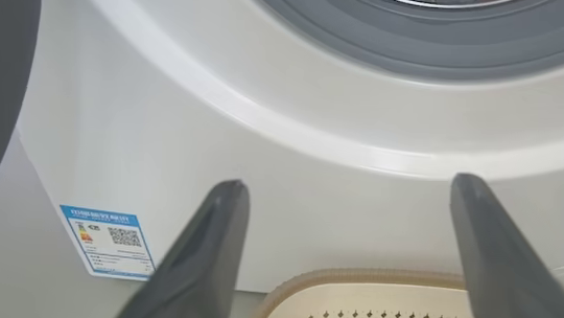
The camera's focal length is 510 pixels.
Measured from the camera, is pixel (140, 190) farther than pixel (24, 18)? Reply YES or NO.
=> YES
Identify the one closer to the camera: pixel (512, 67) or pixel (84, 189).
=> Pixel (512, 67)
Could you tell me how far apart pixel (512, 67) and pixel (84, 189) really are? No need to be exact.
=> About 0.34 m
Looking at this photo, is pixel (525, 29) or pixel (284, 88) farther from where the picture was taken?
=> Pixel (284, 88)
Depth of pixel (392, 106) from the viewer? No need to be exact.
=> About 0.34 m
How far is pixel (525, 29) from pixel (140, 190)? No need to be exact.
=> About 0.31 m
